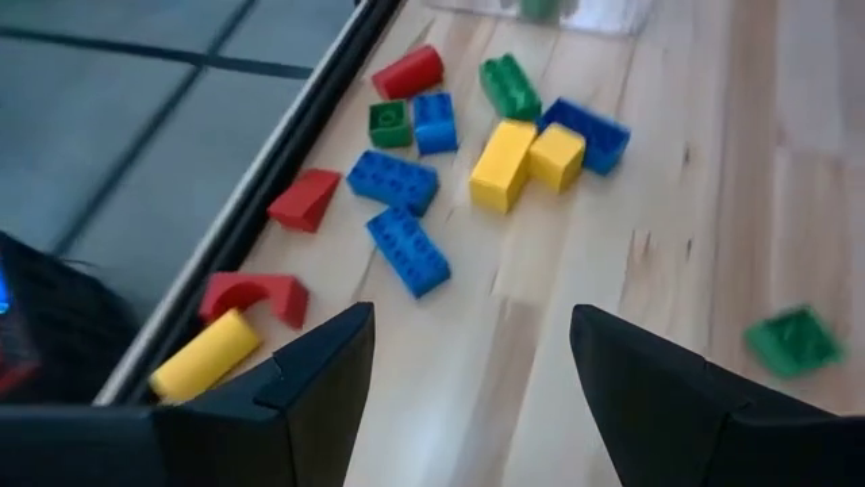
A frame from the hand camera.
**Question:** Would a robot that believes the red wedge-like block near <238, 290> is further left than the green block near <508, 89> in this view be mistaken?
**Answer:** No

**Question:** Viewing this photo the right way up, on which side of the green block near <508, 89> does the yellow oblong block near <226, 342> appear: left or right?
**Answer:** Left

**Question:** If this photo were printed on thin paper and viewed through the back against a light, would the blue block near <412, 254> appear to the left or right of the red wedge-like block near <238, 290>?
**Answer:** Left

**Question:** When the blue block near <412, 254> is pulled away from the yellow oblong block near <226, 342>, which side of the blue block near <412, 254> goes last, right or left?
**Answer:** Left

